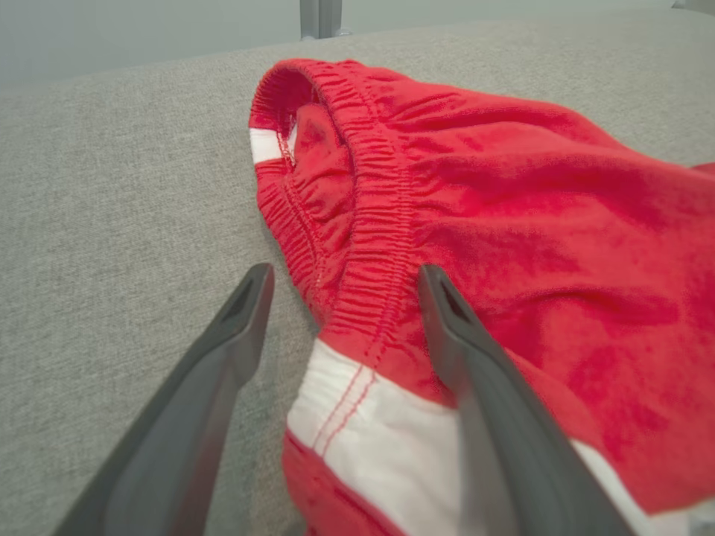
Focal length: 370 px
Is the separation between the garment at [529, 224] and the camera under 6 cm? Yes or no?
No
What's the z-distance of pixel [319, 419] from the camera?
Around 9.0 cm
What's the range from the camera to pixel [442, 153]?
Around 11.9 cm
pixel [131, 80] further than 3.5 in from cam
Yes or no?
Yes
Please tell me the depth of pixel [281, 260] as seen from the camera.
Around 14.2 cm
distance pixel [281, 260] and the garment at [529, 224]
Around 8.7 cm
